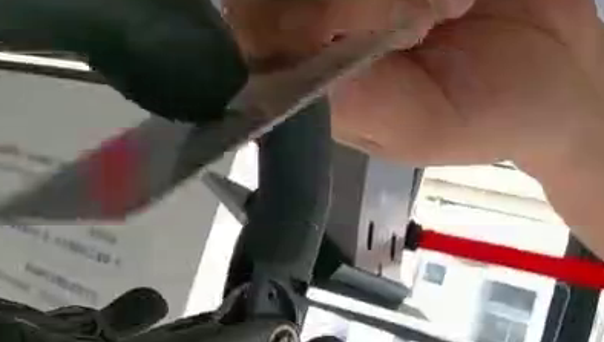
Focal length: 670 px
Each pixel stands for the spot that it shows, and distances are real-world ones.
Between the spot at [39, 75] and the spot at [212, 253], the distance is five feet.
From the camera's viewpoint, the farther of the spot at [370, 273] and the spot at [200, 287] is the spot at [200, 287].
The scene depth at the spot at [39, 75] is twelve feet.
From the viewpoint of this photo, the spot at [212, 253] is nine feet away.
